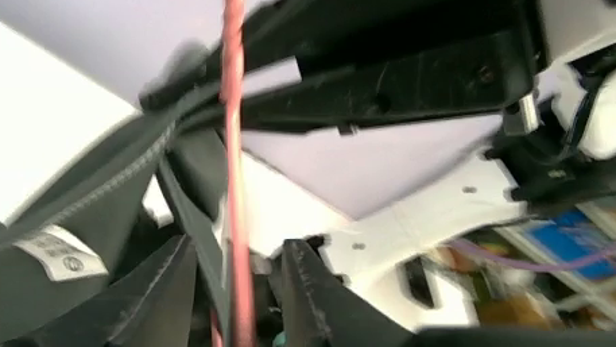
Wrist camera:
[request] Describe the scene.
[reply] A tilted close view shows dark fabric and a long reddish strip running down past a dark gripper. Black mechanical arms reach in from the right over a white surface. The background at the right is cluttered and blurry.
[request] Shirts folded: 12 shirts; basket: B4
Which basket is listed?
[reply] B4
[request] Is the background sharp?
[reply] No, it's blurry
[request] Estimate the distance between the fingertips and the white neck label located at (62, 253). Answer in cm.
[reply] The gap is 7.1 centimetres.
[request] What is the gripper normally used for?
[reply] Grasping and holding things
